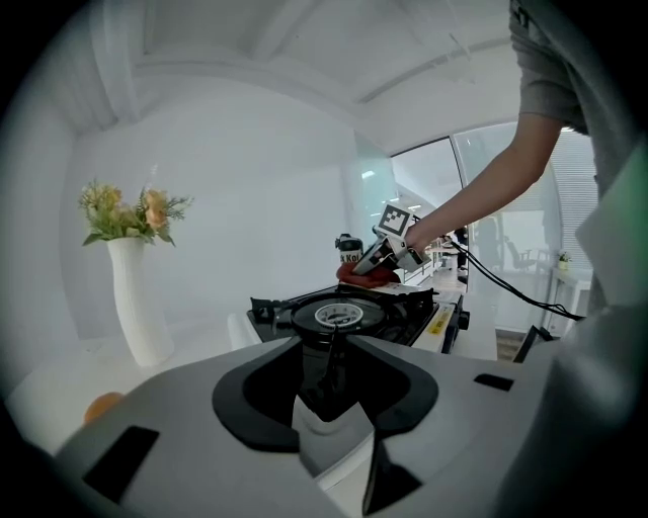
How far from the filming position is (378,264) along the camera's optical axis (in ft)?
1.116

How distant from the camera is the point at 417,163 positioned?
6.723 feet

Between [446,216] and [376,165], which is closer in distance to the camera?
[446,216]

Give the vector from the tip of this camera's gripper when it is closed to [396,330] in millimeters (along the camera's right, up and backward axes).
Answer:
(69, -19, -35)

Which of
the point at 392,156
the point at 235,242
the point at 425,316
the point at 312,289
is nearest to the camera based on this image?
the point at 425,316

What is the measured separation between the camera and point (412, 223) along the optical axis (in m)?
0.289

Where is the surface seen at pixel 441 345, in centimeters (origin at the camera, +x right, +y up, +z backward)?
(12.8, -9.1, -12.8)

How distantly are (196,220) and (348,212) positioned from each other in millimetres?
1187

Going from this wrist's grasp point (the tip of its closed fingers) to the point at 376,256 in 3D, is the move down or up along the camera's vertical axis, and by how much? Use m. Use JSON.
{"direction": "up", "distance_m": 0.065}

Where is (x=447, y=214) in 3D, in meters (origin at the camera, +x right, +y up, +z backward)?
(0.253, 0.096, -0.255)

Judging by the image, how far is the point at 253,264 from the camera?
0.890 metres

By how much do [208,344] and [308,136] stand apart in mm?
1504

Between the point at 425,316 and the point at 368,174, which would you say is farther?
the point at 368,174

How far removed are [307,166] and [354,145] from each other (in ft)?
2.518

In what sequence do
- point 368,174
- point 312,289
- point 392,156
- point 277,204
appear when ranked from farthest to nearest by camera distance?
point 392,156 > point 368,174 > point 312,289 > point 277,204

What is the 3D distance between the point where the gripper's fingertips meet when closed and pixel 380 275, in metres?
0.273

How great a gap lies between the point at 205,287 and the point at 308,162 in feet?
3.774

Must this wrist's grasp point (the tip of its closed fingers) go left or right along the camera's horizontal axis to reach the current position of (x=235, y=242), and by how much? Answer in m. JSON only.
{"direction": "left", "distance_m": 0.522}

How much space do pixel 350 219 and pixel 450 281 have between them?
2.697 m

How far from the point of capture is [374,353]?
7.1cm

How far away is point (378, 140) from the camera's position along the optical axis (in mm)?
1835

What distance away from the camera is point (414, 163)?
6.754 feet

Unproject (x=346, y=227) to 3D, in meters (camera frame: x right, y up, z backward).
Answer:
(0.217, 0.318, -1.373)

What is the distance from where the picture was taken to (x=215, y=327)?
0.342 meters

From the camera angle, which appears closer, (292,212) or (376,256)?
(376,256)

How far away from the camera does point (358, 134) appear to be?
4.773 feet

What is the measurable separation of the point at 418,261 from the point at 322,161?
1.248m
